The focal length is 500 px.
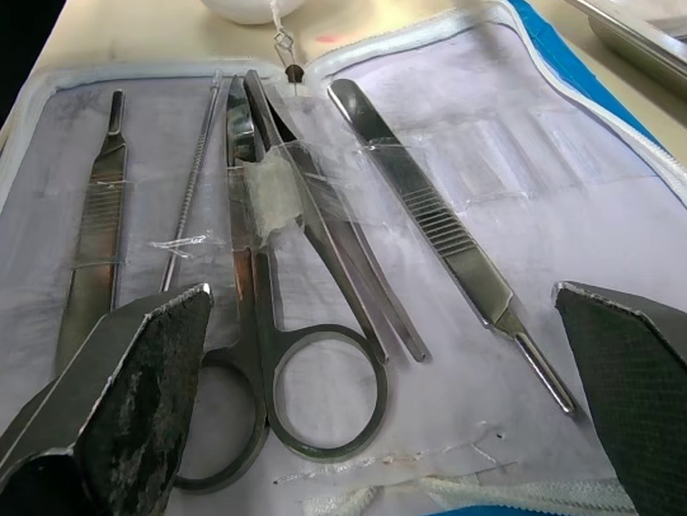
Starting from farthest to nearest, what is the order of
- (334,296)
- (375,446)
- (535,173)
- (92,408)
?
(535,173)
(334,296)
(375,446)
(92,408)

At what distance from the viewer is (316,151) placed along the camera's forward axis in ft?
0.464

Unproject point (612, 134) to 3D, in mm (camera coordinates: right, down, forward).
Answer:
(78, -36, 143)

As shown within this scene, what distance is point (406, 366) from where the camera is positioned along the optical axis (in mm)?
97

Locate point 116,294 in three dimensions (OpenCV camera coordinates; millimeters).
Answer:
(-52, 8, 111)

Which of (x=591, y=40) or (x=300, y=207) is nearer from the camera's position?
(x=300, y=207)

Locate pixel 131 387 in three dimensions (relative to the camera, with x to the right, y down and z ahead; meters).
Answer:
(-0.029, 0.017, 0.066)

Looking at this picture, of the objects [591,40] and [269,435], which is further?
[591,40]

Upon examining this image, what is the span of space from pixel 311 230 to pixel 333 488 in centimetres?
6.0

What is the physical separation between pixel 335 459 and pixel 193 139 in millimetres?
103

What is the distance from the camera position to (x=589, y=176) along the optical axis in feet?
0.431

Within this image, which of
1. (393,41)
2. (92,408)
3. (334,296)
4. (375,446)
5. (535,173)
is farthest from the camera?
(393,41)

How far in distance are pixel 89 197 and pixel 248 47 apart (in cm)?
9.9

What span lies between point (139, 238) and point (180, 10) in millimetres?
157

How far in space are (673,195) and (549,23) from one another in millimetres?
100

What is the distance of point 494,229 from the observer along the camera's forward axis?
120mm

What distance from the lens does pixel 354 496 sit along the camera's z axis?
0.267ft

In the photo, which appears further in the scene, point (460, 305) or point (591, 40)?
point (591, 40)

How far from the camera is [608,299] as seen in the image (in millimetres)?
83

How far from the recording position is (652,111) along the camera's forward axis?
152 millimetres

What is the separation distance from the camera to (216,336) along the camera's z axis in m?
0.104

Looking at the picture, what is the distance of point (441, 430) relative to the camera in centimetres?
8.8
